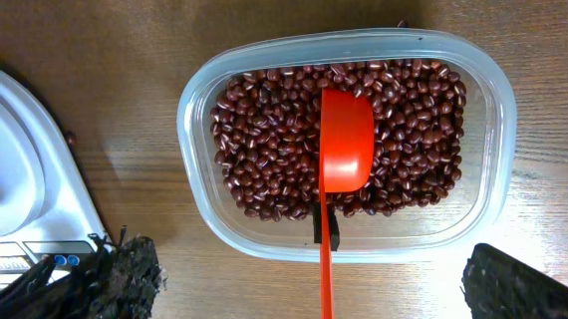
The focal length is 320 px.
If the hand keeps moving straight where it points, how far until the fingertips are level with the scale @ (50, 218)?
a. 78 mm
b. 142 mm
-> b. 142 mm
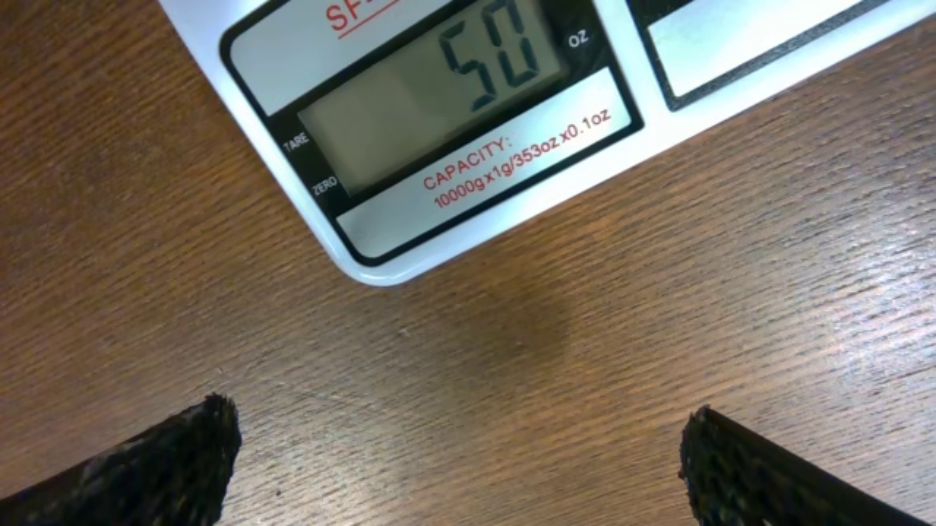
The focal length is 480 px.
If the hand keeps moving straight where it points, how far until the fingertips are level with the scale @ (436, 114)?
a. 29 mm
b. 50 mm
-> a. 29 mm
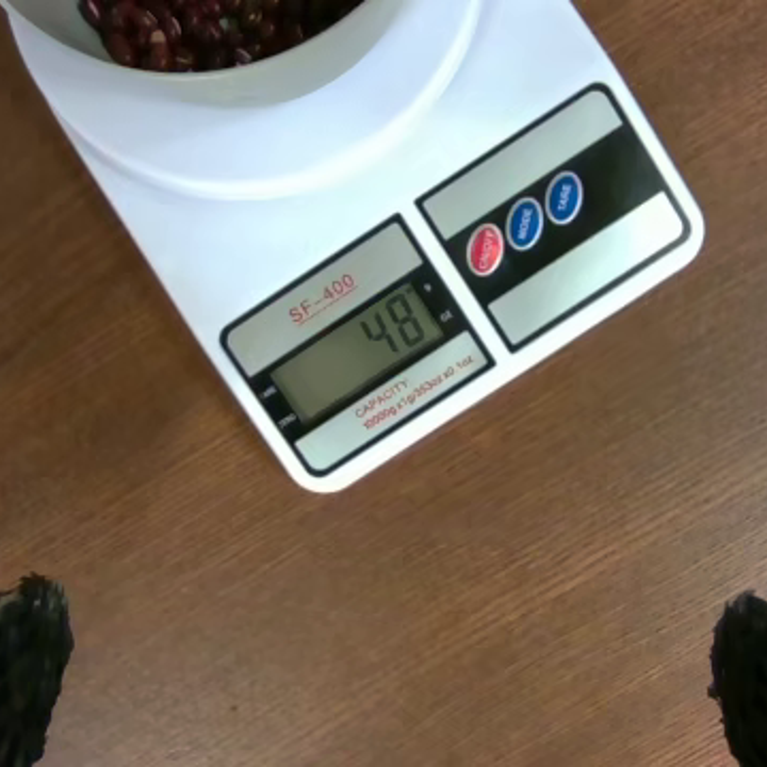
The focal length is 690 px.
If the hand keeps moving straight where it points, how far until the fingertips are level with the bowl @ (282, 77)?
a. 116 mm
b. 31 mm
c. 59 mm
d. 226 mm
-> a. 116 mm
